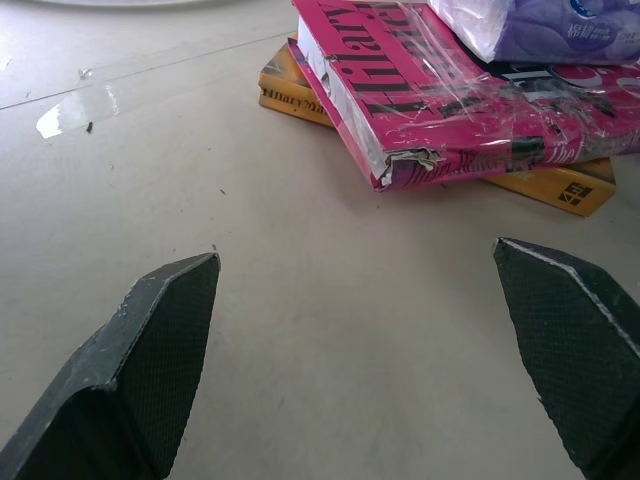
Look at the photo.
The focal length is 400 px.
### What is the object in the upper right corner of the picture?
It is a purple and white plastic-wrapped package.

### camera-to-surface at (205,181) minus camera-to-surface at (257,281)? Roughly is fine.
34 mm

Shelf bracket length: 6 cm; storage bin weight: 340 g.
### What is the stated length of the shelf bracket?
The shelf bracket is 6 cm long.

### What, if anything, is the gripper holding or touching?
Nothing is held between its fingers

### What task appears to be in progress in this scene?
Possibly handling or stacking books

### For this photo, is the yellow-orange book @ (545,183) or the surface at (112,203) closer to the camera?
the surface at (112,203)

### When you look at this photo, can you tell me which of the two, the surface at (198,54) or the surface at (160,180), is positioned farther away from the camera that took it?
the surface at (198,54)

